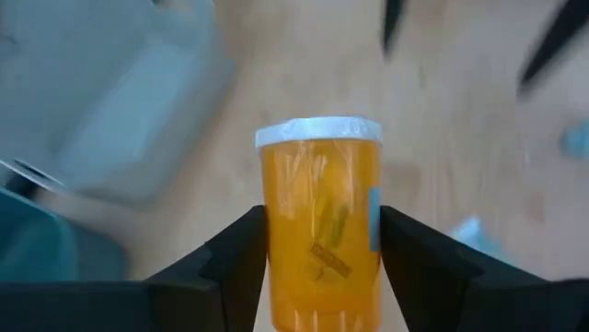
* **the spot at (350, 66) depth (inches):** 11.7
* **estimated depth of the spot at (242, 251) (inches):** 2.9
* **measured depth of the spot at (553, 158) (inches):** 9.4
